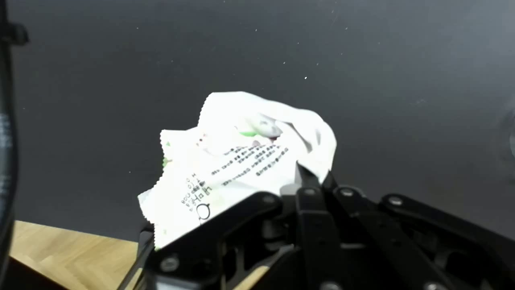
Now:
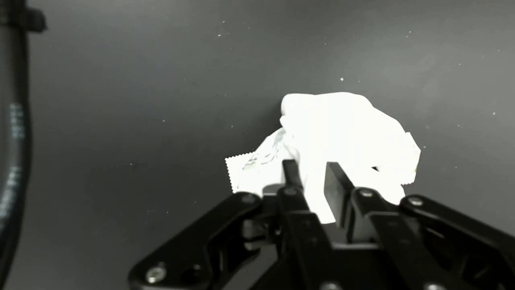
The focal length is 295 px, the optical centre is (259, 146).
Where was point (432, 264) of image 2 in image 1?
on the gripper
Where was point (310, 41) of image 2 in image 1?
out of view
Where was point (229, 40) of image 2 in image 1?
out of view
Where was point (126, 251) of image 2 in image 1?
[148, 93]
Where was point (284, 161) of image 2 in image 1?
moved
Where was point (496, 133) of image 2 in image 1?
out of view
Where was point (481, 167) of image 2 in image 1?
out of view
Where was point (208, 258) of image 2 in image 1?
on the gripper
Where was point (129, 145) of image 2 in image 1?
[131, 11]
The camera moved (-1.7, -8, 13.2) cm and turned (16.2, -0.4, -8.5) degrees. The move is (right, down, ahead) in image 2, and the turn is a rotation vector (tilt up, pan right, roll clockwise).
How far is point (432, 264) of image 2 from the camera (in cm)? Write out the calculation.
Same point in image 1: it moves with the camera, so can't triangulate
Depth by eye ≈ 7.8 cm
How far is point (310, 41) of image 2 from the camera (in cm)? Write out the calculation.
Same point in image 1: out of view, so can't triangulate
Depth by eye ≈ 27.1 cm
